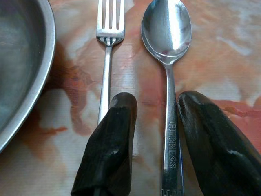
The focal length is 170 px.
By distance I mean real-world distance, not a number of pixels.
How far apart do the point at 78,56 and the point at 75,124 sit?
50 mm

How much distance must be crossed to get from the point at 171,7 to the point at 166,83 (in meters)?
0.062

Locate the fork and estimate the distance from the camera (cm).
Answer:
(107,52), 11.8 cm

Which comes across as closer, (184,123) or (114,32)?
(184,123)

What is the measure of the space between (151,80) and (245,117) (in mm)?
65

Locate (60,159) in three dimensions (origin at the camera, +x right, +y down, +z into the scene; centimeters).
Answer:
(-3.8, 3.4, 8.8)

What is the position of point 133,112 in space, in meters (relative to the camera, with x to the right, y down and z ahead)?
(0.001, 0.009, 0.088)

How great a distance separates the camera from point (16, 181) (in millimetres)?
82

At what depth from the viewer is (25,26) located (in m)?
0.110

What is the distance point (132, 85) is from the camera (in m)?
0.112

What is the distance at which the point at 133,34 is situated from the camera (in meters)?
0.130

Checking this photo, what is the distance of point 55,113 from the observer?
9.8 cm

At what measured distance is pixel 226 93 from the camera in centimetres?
11.3

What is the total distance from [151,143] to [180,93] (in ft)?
0.130

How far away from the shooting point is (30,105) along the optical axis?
0.229ft

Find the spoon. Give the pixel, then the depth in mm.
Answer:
[168, 65], 116 mm

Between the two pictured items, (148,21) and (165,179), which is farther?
(148,21)

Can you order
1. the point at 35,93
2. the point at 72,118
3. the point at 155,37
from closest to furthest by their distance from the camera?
the point at 35,93
the point at 72,118
the point at 155,37

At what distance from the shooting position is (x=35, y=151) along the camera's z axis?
8.9cm
